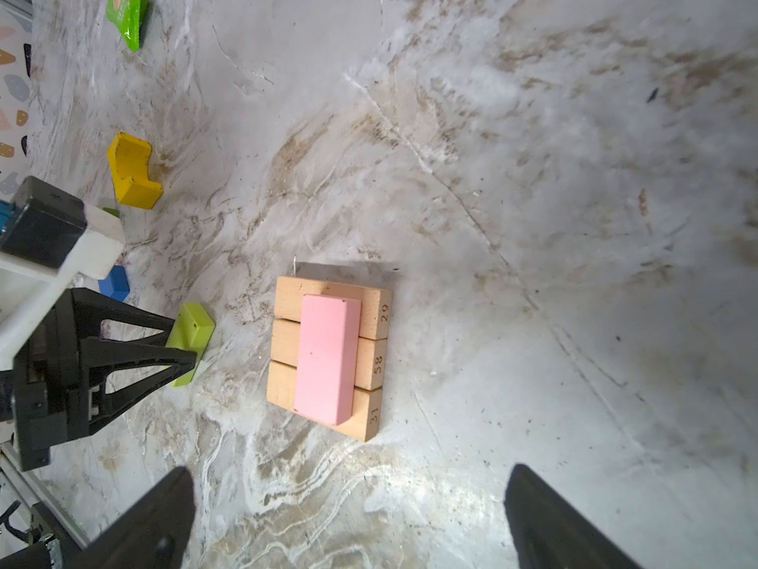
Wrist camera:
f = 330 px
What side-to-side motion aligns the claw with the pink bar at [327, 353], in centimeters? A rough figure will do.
left 1 cm
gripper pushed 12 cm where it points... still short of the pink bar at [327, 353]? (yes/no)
no
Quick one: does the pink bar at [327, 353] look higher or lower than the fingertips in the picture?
higher
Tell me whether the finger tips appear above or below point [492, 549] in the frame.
above
